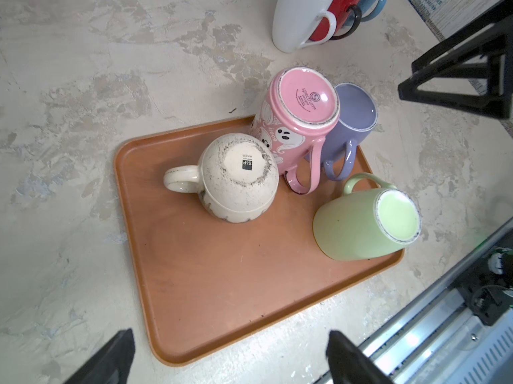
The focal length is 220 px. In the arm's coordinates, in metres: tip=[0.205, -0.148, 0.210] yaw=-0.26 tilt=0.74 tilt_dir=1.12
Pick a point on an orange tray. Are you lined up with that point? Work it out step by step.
Orange tray: at (226, 277)
Where the gripper would land if lowered vertically: (200, 279)
Offset right in the image ≈ 0.033 m
Offset up in the image ≈ 0.001 m
Image right, in the arm's axes = (cos(yaw), sin(yaw)) = (cos(-0.26), sin(-0.26)) = (0.966, -0.257)
Image up, in the arm's axes = (-sin(yaw), cos(yaw)) = (0.257, 0.966)
Move = offset right * image right + offset up * image up = 0.033 * (0.966, -0.257) + 0.001 * (0.257, 0.966) = (0.032, -0.008) m
Target = tip + move = (0.205, -0.148) + (0.032, -0.008) = (0.237, -0.156) m
Length of the move = sqrt(0.032^2 + (-0.008)^2) = 0.033 m
Lined up (within 0.02 m)? 0.033 >= 0.02, so no
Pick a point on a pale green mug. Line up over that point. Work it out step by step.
Pale green mug: at (367, 223)
Where the gripper would land if lowered vertically: (200, 279)
Offset right in the image ≈ 0.172 m
Offset up in the image ≈ 0.057 m
Image right, in the arm's axes = (cos(yaw), sin(yaw)) = (cos(-0.26), sin(-0.26)) = (0.966, -0.257)
Image up, in the arm's axes = (-sin(yaw), cos(yaw)) = (0.257, 0.966)
Move = offset right * image right + offset up * image up = 0.172 * (0.966, -0.257) + 0.057 * (0.257, 0.966) = (0.181, 0.011) m
Target = tip + move = (0.205, -0.148) + (0.181, 0.011) = (0.386, -0.137) m
Length of the move = sqrt(0.181^2 + 0.011^2) = 0.181 m
Already lined up (within 0.02 m)? 0.181 >= 0.02, so no
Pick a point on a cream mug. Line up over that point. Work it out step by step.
Cream mug: at (233, 178)
Where the gripper would land if lowered vertically: (200, 279)
Offset right in the image ≈ 0.025 m
Offset up in the image ≈ 0.099 m
Image right, in the arm's axes = (cos(yaw), sin(yaw)) = (cos(-0.26), sin(-0.26)) = (0.966, -0.257)
Image up, in the arm's axes = (-sin(yaw), cos(yaw)) = (0.257, 0.966)
Move = offset right * image right + offset up * image up = 0.025 * (0.966, -0.257) + 0.099 * (0.257, 0.966) = (0.050, 0.089) m
Target = tip + move = (0.205, -0.148) + (0.050, 0.089) = (0.255, -0.059) m
Length of the move = sqrt(0.050^2 + 0.089^2) = 0.102 m
Already lined up (within 0.02 m)? 0.102 >= 0.02, so no
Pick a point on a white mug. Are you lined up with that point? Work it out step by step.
White mug: at (297, 14)
Where the gripper would land if lowered vertically: (200, 279)
Offset right in the image ≈ 0.139 m
Offset up in the image ≈ 0.370 m
Image right, in the arm's axes = (cos(yaw), sin(yaw)) = (cos(-0.26), sin(-0.26)) = (0.966, -0.257)
Image up, in the arm's axes = (-sin(yaw), cos(yaw)) = (0.257, 0.966)
Move = offset right * image right + offset up * image up = 0.139 * (0.966, -0.257) + 0.370 * (0.257, 0.966) = (0.229, 0.322) m
Target = tip + move = (0.205, -0.148) + (0.229, 0.322) = (0.434, 0.174) m
Length of the move = sqrt(0.229^2 + 0.322^2) = 0.395 m
Lined up (within 0.02 m)? 0.395 >= 0.02, so no
